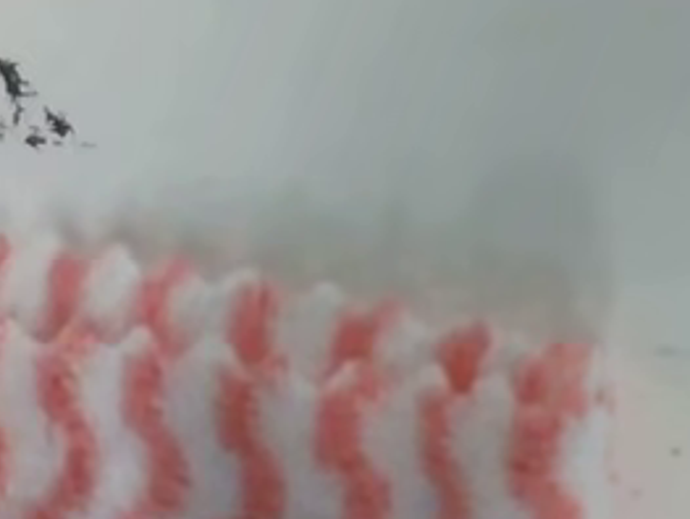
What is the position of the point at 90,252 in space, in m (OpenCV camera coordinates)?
(-0.037, -0.001, 0.233)

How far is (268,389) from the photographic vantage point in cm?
22.0

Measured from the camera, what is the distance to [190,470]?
22.3 cm

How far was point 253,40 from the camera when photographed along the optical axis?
0.22 metres

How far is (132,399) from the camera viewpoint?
0.744 ft

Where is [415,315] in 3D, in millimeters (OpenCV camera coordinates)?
(10, 8, 215)

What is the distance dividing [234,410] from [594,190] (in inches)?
2.27

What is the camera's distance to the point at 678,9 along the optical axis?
205mm

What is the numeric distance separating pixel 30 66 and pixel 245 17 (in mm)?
35

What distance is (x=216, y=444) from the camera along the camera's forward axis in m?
0.22

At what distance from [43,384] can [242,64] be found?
0.06m

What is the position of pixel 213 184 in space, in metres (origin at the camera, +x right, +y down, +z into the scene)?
(-0.019, -0.011, 0.227)

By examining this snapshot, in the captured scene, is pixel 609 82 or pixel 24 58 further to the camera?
pixel 24 58

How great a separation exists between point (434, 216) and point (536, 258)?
1.5 cm

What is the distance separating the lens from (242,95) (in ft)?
0.74

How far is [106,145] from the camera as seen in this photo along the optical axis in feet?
0.76

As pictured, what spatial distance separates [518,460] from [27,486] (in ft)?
0.25

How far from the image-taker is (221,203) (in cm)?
22.6

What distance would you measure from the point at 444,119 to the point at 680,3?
0.111 feet
